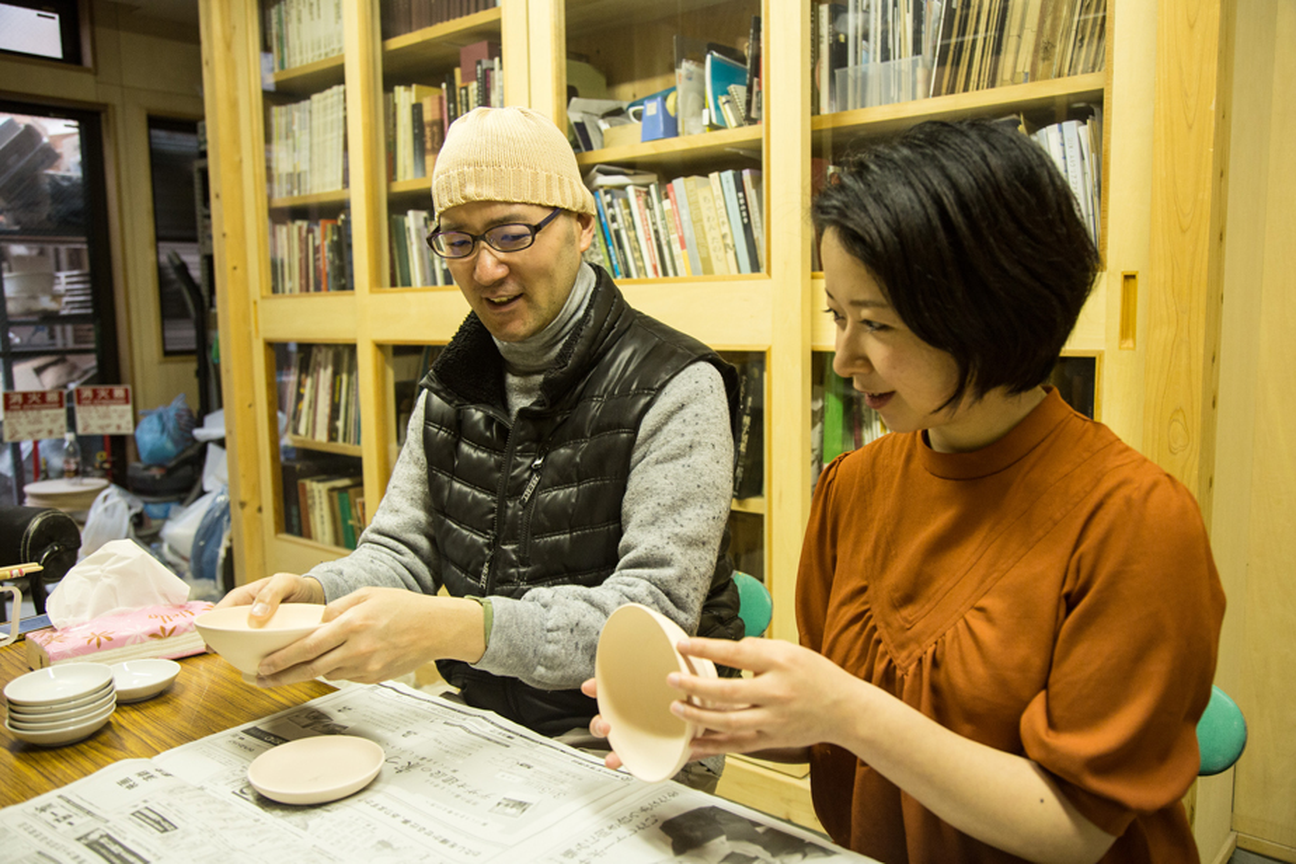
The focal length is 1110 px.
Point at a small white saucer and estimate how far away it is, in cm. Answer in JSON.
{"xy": [316, 769], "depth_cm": 97.7}
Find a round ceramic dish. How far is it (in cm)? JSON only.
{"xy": [644, 690], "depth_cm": 93.7}
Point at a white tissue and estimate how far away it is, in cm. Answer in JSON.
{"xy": [114, 585], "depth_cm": 134.5}
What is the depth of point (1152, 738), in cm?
85.1
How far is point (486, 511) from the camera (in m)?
1.333
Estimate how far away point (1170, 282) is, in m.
1.396
